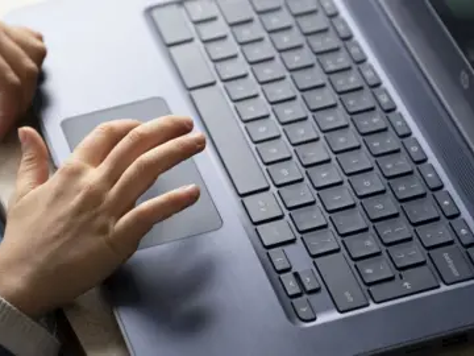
depth of the spacebar key at pixel 229,140
Round it.
About 87cm.
how far between the spacebar key at pixel 229,140 and the surface at 99,11
Round it.
About 13cm.
Could you work out the distance between the surface at 371,83 and the laptop trackpad at pixel 165,182? Round it.
About 15cm.
How far away does the surface at 99,11 sit from the point where this was shot? Round it.
About 93cm.
From this vantage point, how far off is the laptop trackpad? Round it.
About 85cm.
The surface at 371,83 — depth? Round it.
About 90cm.
I'd like the distance from the camera to the surface at 366,237. Round it.
About 82cm.
